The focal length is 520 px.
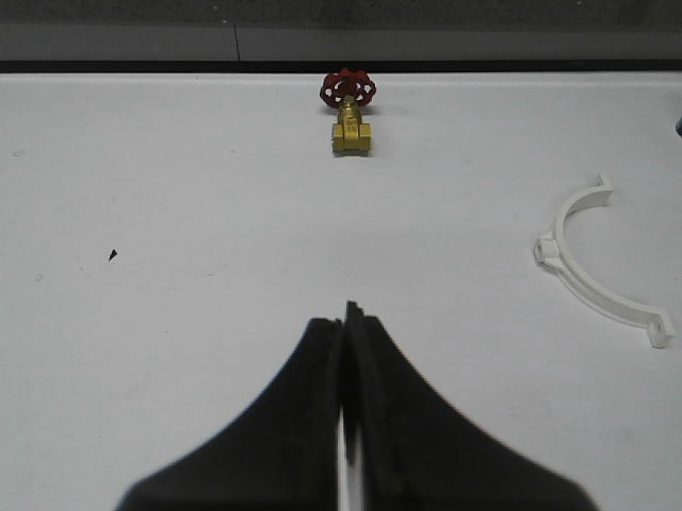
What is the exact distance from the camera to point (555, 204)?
0.437 m

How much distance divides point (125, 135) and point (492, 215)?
33.3cm

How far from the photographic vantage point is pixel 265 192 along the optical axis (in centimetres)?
43.9

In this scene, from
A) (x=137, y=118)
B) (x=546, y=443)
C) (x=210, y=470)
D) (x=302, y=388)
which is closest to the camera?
(x=210, y=470)

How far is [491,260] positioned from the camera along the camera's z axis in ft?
1.310

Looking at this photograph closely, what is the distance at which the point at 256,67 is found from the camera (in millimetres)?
550

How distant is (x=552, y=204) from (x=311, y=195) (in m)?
0.201

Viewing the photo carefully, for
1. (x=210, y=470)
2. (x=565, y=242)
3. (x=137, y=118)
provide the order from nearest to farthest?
(x=210, y=470), (x=565, y=242), (x=137, y=118)

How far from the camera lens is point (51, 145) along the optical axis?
468mm

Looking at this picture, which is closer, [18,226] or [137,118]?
[18,226]

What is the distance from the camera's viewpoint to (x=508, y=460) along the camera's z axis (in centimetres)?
6.6

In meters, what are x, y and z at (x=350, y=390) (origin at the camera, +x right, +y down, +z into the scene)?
(0.002, 0.033, 0.110)

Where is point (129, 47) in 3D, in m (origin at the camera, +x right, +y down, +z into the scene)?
(-0.212, -0.184, 0.526)

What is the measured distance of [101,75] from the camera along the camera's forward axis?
0.534 metres

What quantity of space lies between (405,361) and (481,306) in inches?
11.36

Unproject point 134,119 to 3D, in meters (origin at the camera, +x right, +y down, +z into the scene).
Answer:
(-0.194, -0.105, 0.493)

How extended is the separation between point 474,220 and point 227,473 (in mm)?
385

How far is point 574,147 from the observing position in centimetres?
48.1

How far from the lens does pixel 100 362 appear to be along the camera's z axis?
0.341 m

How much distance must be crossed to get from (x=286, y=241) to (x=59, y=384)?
178mm

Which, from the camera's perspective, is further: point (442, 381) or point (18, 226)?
point (18, 226)

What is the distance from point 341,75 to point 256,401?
1.392 ft
